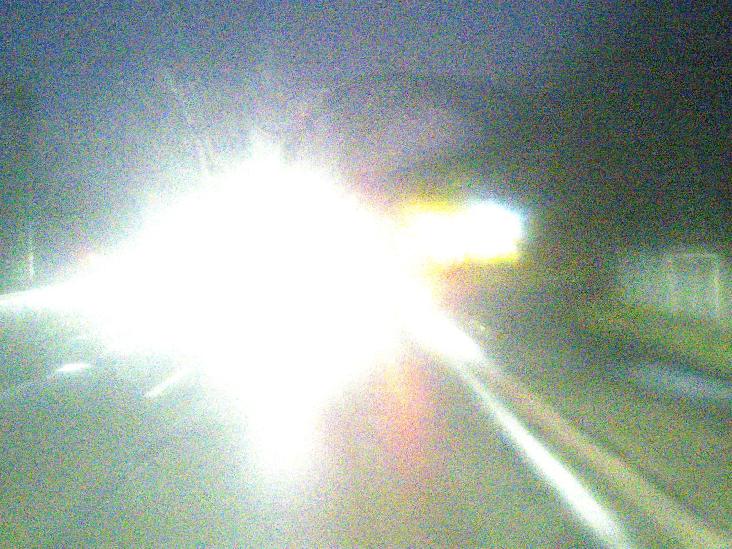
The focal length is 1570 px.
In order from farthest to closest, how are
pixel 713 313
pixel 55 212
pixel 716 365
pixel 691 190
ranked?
pixel 55 212
pixel 691 190
pixel 713 313
pixel 716 365

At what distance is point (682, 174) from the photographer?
109 ft

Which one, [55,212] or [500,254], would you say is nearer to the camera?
[55,212]

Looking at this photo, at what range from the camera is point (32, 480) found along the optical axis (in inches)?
428

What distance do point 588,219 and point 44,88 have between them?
91.7 ft

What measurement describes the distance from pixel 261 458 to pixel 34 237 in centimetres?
3092

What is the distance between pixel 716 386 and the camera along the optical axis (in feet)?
50.6

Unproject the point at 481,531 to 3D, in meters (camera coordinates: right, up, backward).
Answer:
(0.62, -1.37, -8.43)

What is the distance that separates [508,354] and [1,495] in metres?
61.6

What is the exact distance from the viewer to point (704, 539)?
26.3 ft

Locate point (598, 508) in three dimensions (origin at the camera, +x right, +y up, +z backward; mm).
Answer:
(1343, -1343, -9065)

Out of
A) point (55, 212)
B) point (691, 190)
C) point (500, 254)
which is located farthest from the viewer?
point (500, 254)

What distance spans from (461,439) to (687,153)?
2198 centimetres

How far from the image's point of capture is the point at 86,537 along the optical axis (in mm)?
8326

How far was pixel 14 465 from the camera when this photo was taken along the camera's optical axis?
11377 millimetres

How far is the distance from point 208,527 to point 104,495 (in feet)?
5.49

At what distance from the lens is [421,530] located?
8.54 metres

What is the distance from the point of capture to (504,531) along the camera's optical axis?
27.7ft

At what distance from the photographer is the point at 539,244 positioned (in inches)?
2795

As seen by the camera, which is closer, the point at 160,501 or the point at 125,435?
the point at 160,501

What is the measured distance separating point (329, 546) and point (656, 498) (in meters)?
2.04

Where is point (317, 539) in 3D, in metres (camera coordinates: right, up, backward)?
(-0.25, -1.37, -8.18)

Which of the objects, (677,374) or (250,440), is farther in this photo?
(677,374)
